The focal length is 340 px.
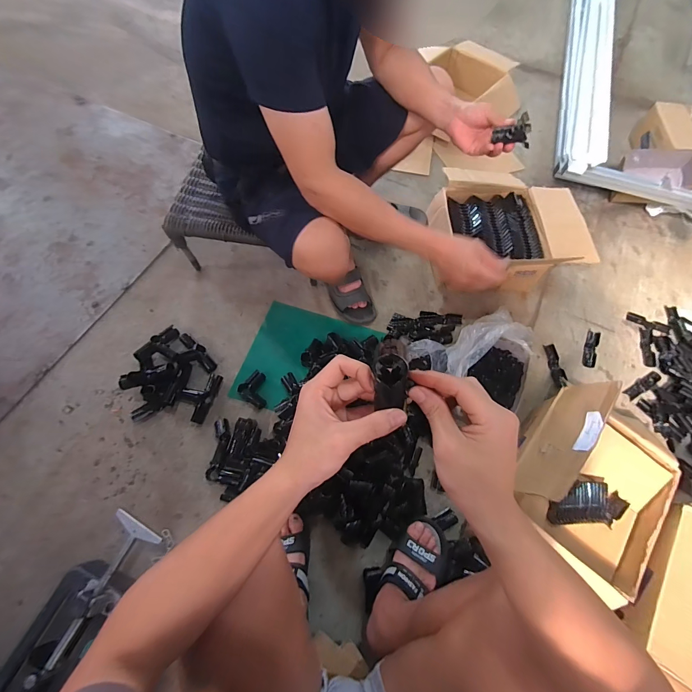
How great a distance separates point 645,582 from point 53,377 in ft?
4.692

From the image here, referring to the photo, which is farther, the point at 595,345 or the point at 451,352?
the point at 595,345

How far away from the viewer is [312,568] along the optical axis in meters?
0.728

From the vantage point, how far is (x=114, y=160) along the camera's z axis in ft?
4.086

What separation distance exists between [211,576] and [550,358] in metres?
1.004

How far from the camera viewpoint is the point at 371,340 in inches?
37.64

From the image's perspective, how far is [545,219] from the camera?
103.0 centimetres

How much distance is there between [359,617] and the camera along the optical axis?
0.696m

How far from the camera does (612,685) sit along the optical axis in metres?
0.263

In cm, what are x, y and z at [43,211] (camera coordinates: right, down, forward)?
(-102.0, -45.3, 113.8)

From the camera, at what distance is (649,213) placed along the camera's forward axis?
3.997 ft

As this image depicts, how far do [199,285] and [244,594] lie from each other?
0.891 metres

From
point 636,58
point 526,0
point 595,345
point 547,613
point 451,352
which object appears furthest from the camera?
point 526,0

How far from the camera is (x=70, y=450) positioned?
0.823 metres

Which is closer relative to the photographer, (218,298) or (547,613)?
(547,613)

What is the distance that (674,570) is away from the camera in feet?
2.113

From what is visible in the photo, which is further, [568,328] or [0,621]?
[568,328]

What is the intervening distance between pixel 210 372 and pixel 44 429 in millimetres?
415

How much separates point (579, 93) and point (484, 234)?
77.6 centimetres

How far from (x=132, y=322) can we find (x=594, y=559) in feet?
4.218

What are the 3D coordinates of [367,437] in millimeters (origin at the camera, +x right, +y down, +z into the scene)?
(19, 82, 303)

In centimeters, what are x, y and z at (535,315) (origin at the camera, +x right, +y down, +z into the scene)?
(58.8, -9.3, 104.5)

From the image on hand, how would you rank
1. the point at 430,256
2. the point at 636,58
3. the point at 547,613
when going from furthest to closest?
the point at 636,58 → the point at 430,256 → the point at 547,613
